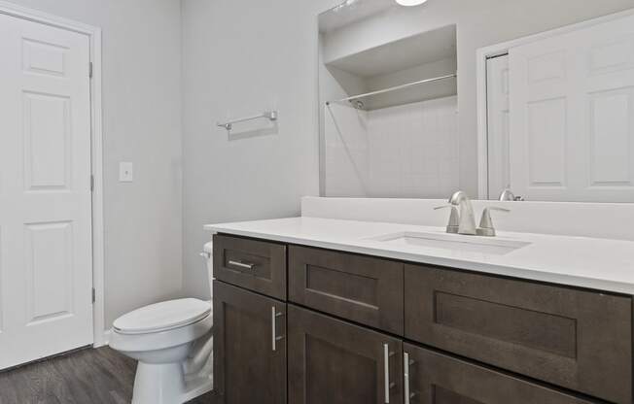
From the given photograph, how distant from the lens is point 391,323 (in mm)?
913

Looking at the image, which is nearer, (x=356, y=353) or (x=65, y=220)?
(x=356, y=353)

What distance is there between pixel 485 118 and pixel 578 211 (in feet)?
1.37

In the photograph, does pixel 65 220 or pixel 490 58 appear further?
pixel 65 220

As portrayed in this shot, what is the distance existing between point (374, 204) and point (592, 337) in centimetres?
100

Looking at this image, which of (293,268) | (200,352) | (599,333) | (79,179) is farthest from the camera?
(79,179)

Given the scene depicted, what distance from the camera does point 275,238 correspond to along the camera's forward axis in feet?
3.97

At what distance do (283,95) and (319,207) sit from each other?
0.63 meters

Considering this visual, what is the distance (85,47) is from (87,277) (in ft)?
4.42

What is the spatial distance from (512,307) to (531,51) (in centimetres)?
89

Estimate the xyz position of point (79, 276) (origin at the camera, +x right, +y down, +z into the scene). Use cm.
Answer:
(-138, 43, 225)

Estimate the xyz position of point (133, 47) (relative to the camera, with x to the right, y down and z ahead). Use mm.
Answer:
(-1159, -981, 2447)

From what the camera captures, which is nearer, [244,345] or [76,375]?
[244,345]

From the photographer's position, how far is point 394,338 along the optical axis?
2.97 ft

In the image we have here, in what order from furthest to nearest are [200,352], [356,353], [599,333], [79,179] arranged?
1. [79,179]
2. [200,352]
3. [356,353]
4. [599,333]

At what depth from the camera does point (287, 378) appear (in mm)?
1171

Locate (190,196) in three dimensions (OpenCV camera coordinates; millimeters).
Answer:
(-859, -36, 2621)

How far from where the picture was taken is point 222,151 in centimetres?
235

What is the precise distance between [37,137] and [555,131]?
2422mm

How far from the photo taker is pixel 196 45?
2.54 m

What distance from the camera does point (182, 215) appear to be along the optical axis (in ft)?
8.87

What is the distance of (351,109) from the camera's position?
5.62ft

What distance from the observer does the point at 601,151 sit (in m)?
1.10
